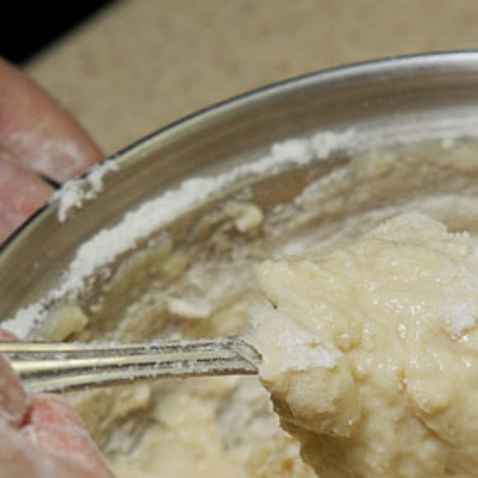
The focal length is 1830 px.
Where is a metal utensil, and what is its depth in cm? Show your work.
Position in the image: (124, 360)
Opposite edges: (14, 364), (257, 357)
Apparent span = sqrt((257 - 14)**2 + (364 - 357)**2) = 243 px
Physical span ~ 4.4 cm
Distance = focal length * physical span / apparent span = 1830 * 4.4 / 243 = 33.1 cm
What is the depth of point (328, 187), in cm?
40.4
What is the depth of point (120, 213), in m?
0.39
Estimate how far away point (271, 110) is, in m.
0.39
